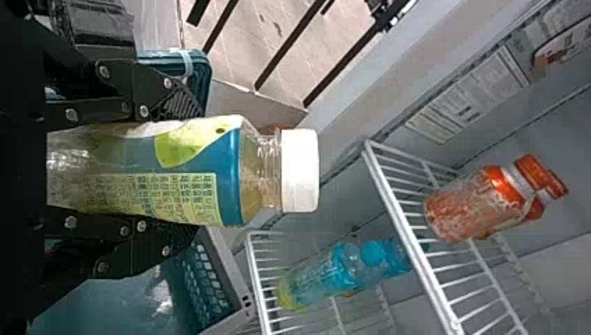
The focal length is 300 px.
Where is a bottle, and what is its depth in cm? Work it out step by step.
Location: (195, 170)
Edges: (182, 122), (182, 222)
Size in pixels = 222 - 122 = 100 px
Physical size ~ 4.5 cm
Distance from the camera = focal length * physical size / size in pixels = 300 * 4.5 / 100 = 13.5 cm
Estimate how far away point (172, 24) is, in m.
1.243
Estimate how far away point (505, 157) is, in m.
0.563
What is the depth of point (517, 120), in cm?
50.6
